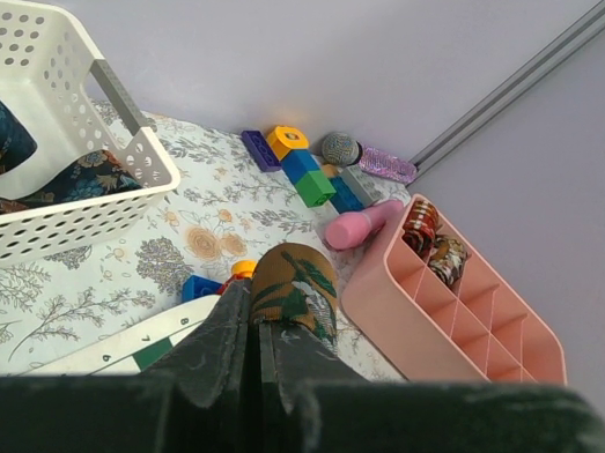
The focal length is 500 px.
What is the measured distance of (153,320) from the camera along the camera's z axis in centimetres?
40.0

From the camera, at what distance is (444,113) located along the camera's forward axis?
33.21 inches

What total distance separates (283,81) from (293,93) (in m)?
0.030

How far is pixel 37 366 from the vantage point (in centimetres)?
32.3

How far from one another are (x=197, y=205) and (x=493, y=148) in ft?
1.807

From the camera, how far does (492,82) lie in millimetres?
816

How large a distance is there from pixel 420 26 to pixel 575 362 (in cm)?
52.7

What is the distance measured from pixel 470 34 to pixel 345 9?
21.9 centimetres

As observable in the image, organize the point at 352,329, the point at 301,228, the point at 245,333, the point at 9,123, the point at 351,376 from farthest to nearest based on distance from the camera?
1. the point at 301,228
2. the point at 352,329
3. the point at 9,123
4. the point at 245,333
5. the point at 351,376

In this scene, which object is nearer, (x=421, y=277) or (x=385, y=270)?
(x=385, y=270)

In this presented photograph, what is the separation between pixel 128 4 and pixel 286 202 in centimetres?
29.5

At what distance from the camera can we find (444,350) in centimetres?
54.5

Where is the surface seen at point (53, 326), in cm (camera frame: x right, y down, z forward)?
(-18.1, 7.3, 34.7)

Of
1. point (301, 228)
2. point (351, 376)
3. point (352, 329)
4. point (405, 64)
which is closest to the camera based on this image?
point (351, 376)

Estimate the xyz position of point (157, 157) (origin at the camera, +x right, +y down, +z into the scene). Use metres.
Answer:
(-0.120, -0.057, 0.404)

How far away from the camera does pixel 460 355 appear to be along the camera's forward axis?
1.767 feet

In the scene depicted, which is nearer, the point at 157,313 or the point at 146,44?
the point at 157,313

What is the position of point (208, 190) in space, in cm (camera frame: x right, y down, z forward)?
(-10.7, -4.1, 55.7)

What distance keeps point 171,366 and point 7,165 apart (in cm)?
35.6

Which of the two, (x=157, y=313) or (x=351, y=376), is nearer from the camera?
(x=351, y=376)

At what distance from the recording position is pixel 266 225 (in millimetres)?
588

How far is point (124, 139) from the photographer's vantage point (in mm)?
510

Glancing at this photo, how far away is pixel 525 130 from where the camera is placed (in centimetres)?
82.4
